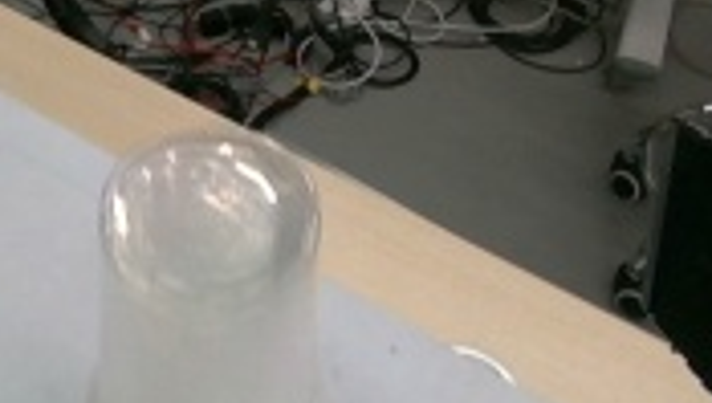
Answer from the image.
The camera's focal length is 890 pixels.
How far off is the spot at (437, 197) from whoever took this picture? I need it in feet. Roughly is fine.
4
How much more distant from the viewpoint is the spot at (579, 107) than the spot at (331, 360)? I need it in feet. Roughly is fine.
4
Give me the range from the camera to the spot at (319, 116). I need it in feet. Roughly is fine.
5
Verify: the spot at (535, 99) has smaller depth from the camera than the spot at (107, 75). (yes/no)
no
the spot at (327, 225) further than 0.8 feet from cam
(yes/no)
yes
